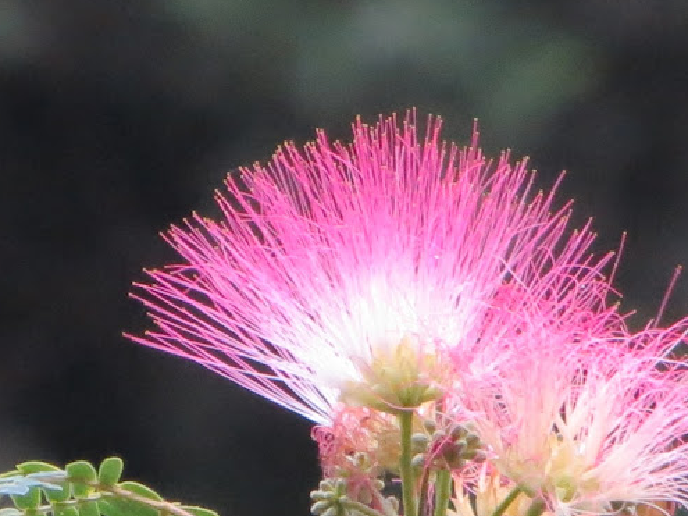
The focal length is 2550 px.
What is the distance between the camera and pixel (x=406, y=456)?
25.9 centimeters or so.

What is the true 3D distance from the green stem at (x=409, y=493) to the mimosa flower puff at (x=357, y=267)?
Close to 2.6 centimeters.

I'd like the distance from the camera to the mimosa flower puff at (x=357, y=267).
About 26.9 centimeters from the camera.

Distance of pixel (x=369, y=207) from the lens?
It's about 26.7 centimeters away.

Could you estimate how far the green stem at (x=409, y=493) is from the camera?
25.8 centimeters or so.

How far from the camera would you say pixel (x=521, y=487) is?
Roughly 25.9 centimeters.

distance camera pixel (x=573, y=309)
That's 26.1 centimeters.

